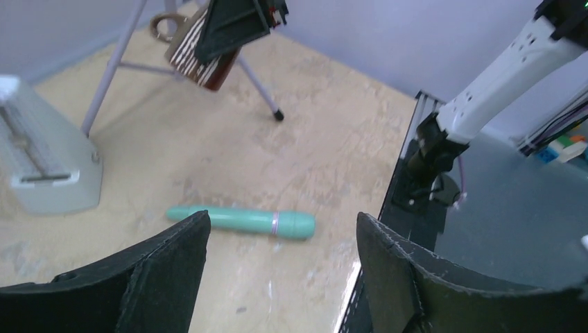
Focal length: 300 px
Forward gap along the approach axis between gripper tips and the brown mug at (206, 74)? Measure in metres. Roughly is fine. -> 0.20 metres.
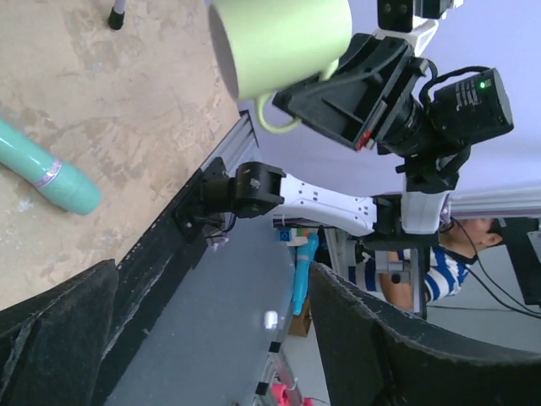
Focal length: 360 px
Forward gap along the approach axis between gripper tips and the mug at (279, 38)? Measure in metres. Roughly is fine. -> 0.17 metres.
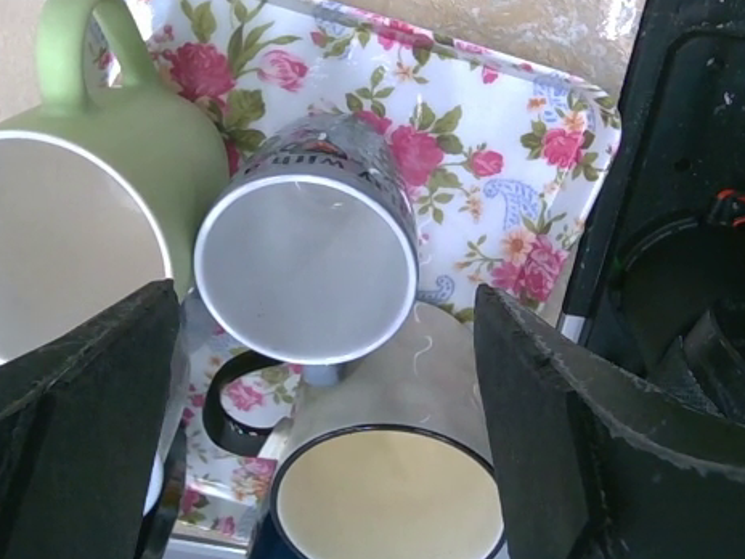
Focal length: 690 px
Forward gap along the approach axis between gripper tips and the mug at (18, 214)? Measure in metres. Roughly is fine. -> 0.06 metres.
